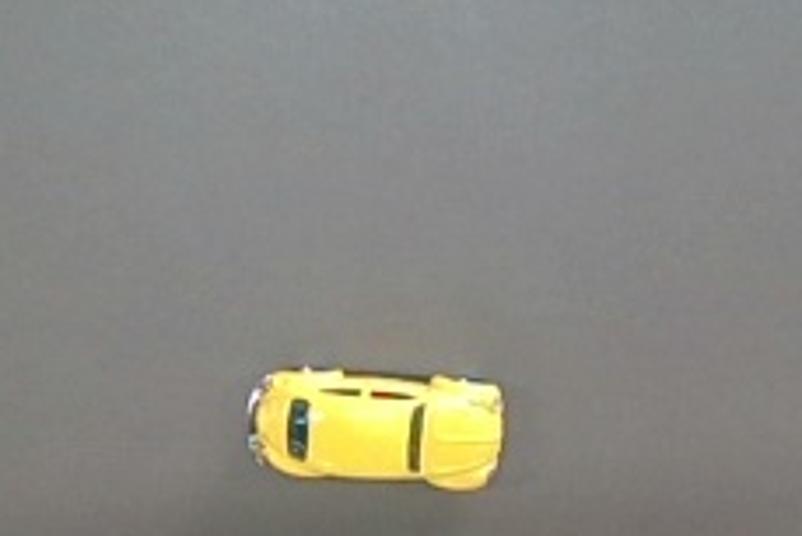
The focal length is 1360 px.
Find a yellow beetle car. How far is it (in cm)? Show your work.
Position in the image: (323, 425)
Opposite edges: (248, 419), (504, 436)
Size in the image = sqrt((504 - 248)^2 + (436 - 419)^2) = 257 px
True size ≈ 10.9 cm
Depth = focal length * true size / size in the image = 1360 * 10.9 / 257 = 57.7 cm
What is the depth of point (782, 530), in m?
0.610
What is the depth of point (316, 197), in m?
0.583
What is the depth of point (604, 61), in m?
0.570
